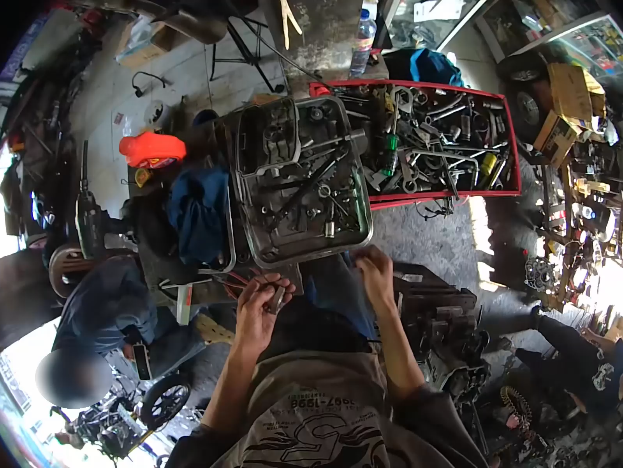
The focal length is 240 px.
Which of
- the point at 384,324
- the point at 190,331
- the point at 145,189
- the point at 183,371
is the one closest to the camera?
the point at 384,324

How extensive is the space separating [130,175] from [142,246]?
0.236 m

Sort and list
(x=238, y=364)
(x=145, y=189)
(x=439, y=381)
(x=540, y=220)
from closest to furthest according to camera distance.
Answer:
1. (x=238, y=364)
2. (x=439, y=381)
3. (x=145, y=189)
4. (x=540, y=220)

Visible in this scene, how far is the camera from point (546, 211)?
1.007 m

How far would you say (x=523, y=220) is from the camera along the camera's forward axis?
1.175m

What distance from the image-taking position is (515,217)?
1.175 m

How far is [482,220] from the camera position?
1211 mm

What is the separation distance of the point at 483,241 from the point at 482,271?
0.674 feet

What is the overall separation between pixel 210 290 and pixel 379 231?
0.952m

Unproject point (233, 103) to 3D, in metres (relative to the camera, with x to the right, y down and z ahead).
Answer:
(-0.409, -0.674, 1.053)

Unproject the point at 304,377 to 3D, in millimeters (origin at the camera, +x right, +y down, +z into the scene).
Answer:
(-15, 247, 363)

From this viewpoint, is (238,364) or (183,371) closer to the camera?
(238,364)

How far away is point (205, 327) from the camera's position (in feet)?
3.364

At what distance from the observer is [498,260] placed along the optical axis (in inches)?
49.34

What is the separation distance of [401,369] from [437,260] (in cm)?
109.8

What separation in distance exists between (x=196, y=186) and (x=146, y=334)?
75.9cm

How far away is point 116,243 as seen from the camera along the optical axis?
1.127 metres

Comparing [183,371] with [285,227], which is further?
[183,371]

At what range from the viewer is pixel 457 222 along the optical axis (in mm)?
1228

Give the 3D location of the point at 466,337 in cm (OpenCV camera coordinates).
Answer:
(47.7, 31.5, 57.2)

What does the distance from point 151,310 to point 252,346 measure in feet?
2.710

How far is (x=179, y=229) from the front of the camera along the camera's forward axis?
50.6cm

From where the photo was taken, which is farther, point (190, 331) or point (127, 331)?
point (190, 331)
